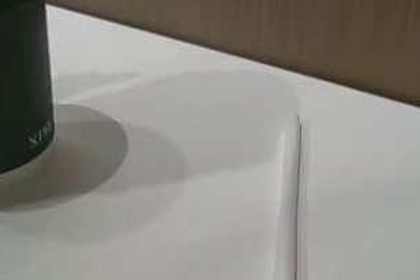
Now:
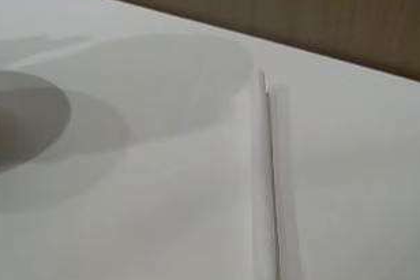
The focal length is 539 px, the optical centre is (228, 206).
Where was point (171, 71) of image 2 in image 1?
[222, 107]
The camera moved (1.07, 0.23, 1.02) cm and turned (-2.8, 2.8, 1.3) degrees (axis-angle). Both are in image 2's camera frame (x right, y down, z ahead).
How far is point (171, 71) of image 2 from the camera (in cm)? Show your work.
Same point in image 1: (222, 107)
Lens distortion: small
Corrected for the turn = (222, 107) rotated by (2.8, -2.8, -1.3) degrees = (193, 80)
Shift in x = 193 - 171 = 22 px
Pixels from centre = 193 - 228 = -35 px
Depth = (focal length · move right - pixels from centre · move ahead) / shift = (539 · 1.07 - (-35) · 1.02) / 22 = (576.73 - (-35.7)) / 22 = 612.43 / 22 = 27.8 cm
